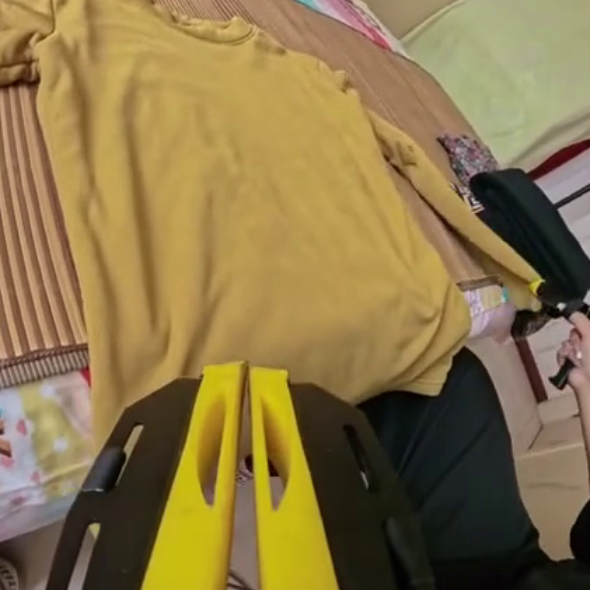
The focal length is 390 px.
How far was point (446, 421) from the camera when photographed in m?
0.457

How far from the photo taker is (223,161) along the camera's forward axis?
351 mm

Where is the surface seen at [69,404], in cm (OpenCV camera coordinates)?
(-12.3, 5.6, 18.7)

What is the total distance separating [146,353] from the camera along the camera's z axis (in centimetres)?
22.2

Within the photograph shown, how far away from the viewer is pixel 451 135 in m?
1.056

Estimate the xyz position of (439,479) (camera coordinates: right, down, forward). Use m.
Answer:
(0.171, 0.203, 0.405)

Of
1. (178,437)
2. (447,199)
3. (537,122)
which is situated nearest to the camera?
(178,437)

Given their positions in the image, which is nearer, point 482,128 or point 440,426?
point 440,426

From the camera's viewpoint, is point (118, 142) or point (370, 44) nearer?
point (118, 142)

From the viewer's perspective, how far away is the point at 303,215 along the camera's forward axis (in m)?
0.383

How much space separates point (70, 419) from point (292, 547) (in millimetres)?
176

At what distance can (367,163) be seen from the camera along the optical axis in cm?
52.8

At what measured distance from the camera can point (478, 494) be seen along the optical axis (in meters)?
0.391

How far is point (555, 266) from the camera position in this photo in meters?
0.786

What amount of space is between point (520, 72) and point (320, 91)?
6.242 ft

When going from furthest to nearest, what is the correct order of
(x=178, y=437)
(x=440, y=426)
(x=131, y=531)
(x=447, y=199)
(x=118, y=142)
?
(x=447, y=199), (x=440, y=426), (x=118, y=142), (x=178, y=437), (x=131, y=531)

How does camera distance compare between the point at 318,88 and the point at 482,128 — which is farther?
the point at 482,128

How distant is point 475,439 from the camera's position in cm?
44.0

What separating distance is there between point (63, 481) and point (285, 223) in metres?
0.274

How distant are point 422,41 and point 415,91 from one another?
141.3 centimetres

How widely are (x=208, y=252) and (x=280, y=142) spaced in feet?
0.669

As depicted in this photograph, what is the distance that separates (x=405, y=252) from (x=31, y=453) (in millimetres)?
429

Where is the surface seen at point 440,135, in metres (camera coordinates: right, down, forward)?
(0.382, -0.426, 0.983)
